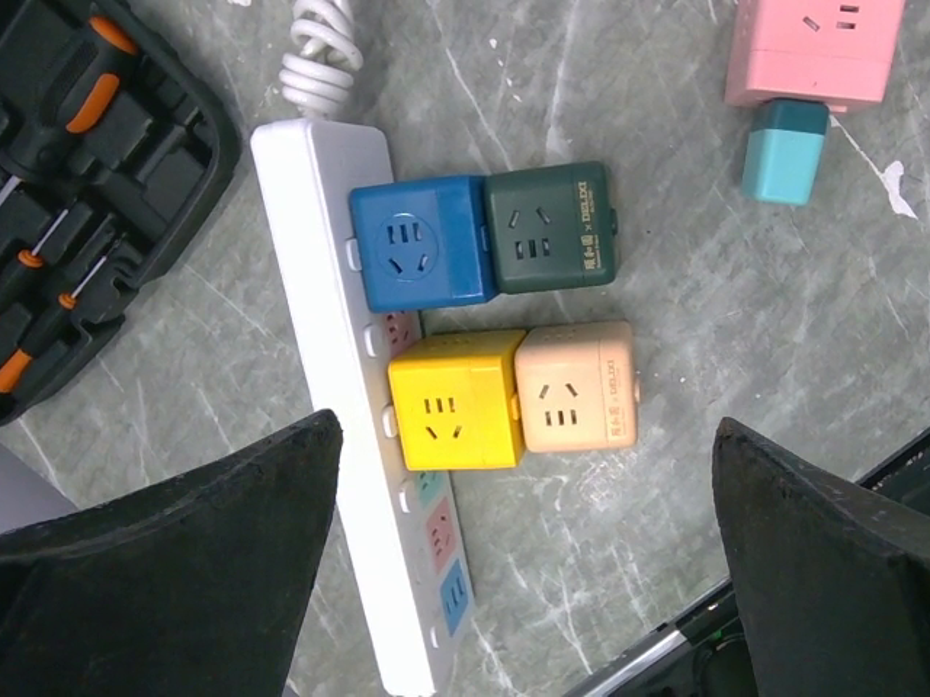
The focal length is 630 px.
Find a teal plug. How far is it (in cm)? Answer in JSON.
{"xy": [791, 122], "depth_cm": 27.7}
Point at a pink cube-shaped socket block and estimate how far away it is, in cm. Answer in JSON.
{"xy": [813, 44], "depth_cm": 26.1}
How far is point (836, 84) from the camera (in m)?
0.264
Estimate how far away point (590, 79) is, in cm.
32.6
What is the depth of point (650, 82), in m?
0.324
